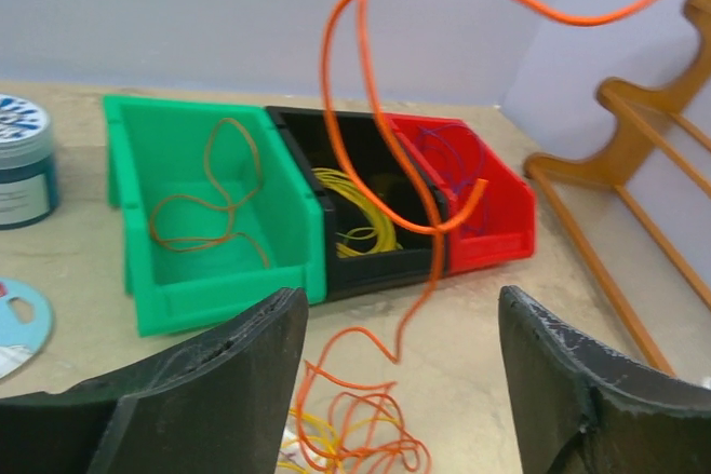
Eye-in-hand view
tcp to the red bin at <500, 242> along the approach axis, how far
=> 0.21 m
Q: how far are the fingertips from the green bin at <283, 226>?
=> 0.24 m
Determine whether the red bin at <500, 242> is positioned to the right of the gripper in the frame.
=> yep
